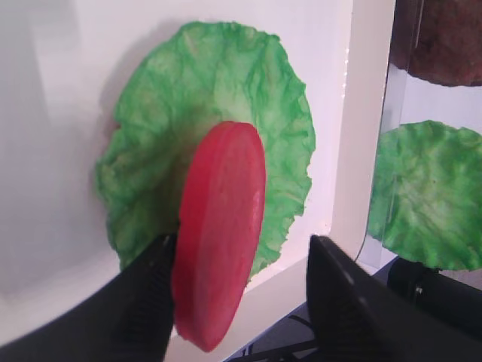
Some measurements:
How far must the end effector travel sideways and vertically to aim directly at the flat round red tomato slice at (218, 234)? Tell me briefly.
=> 8 mm left and 7 mm up, then it's aligned.
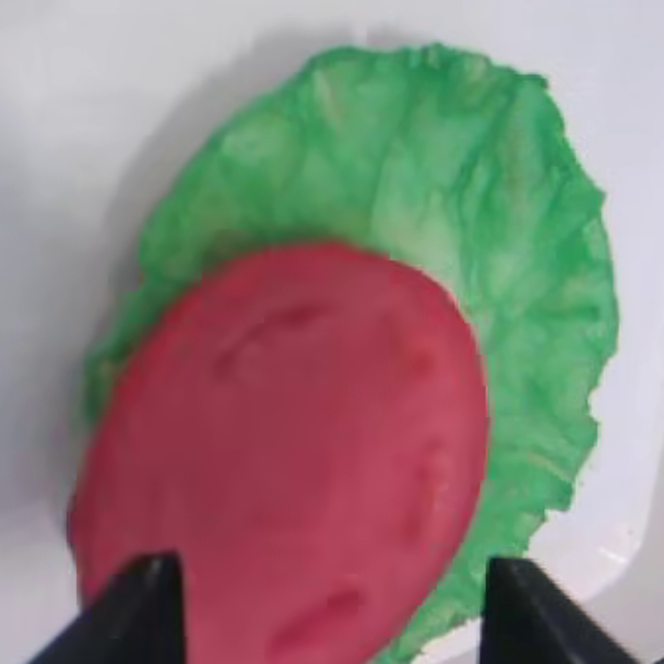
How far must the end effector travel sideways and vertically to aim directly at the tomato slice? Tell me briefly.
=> 7 mm left and 4 mm up, then it's aligned.
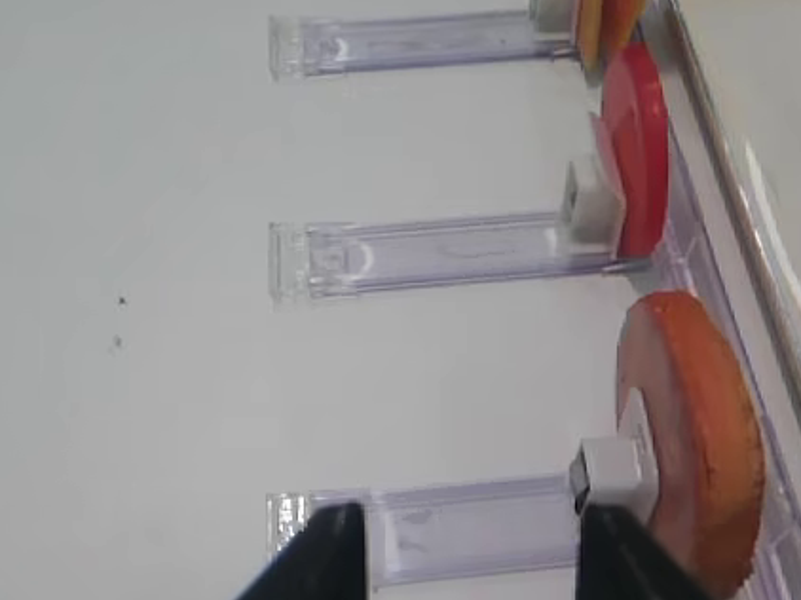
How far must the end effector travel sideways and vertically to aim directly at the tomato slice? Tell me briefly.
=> 64 mm right and 15 mm up, then it's aligned.
